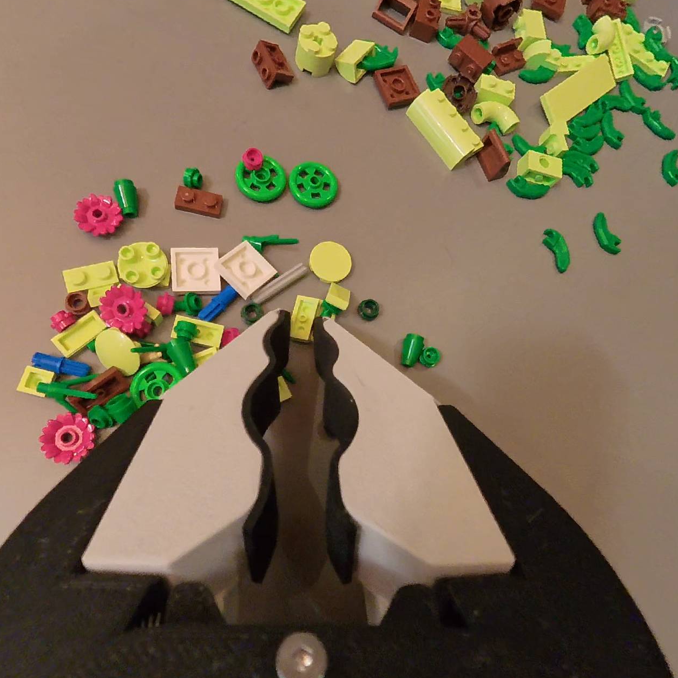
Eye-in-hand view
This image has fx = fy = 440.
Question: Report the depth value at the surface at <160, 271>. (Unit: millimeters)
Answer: approximately 144 mm

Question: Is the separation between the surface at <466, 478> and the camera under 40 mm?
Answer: no

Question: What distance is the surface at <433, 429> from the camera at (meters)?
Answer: approximately 0.089 m

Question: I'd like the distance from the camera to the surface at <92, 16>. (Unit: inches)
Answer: approximately 6.7 in

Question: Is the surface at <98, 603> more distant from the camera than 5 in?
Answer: no

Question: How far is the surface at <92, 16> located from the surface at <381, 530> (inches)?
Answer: approximately 8.4 in

